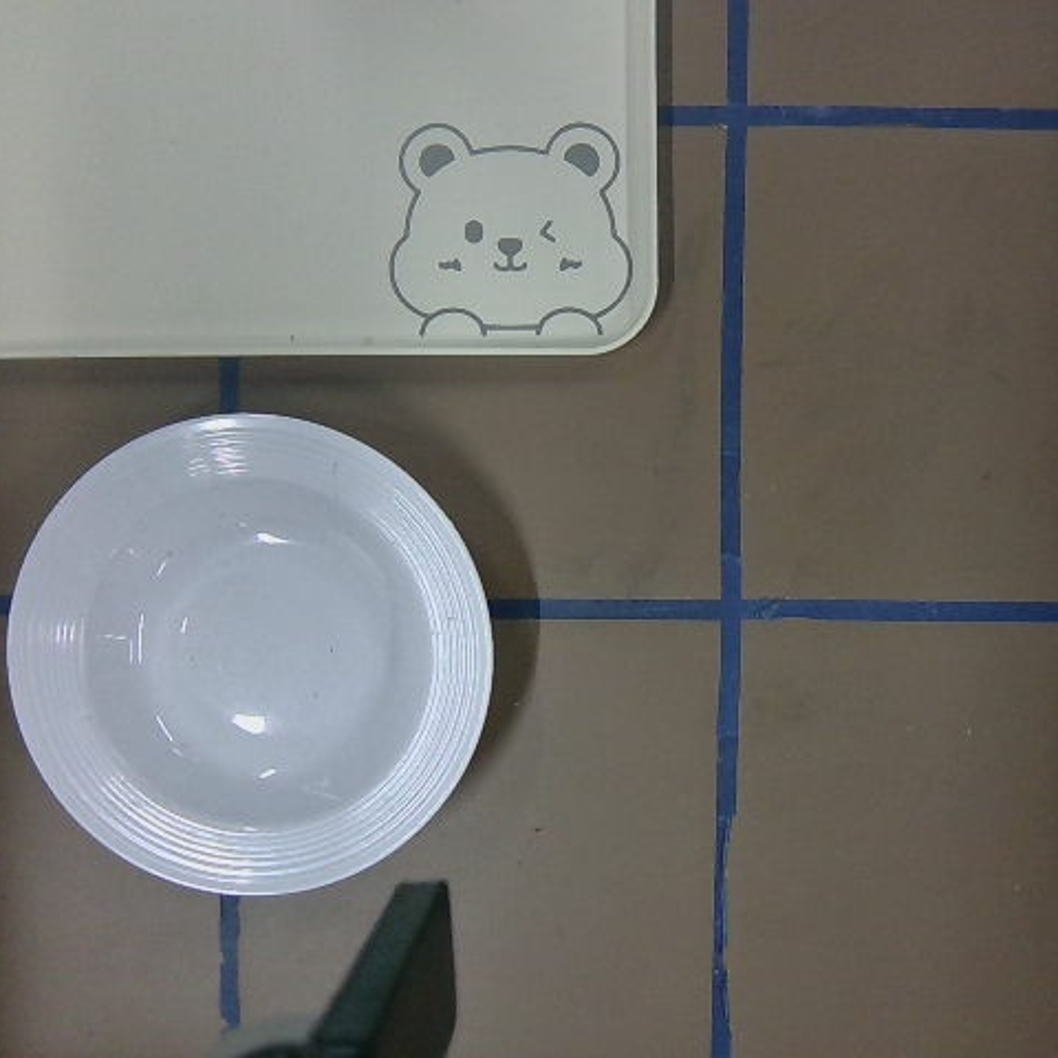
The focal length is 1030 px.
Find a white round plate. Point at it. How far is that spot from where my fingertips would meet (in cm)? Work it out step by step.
Where the fingertips would meet: pixel (756, 898), depth ≈ 16.0 cm
White round plate: pixel (250, 655), depth ≈ 50.0 cm
Ahead = object depth - fingertip depth = 50.0 - 16.0 = 34.0 cm
Right of the fingertips ≈ -22.2 cm
Down from the fingertips ≈ 0.4 cm
Distance = √(ahead² + right² + down²) = √(34.0² + (-22.2)² + 0.4²) = 40.6 cm
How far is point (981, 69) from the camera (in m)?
0.50
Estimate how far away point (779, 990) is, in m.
0.51
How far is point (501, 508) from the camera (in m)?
0.50
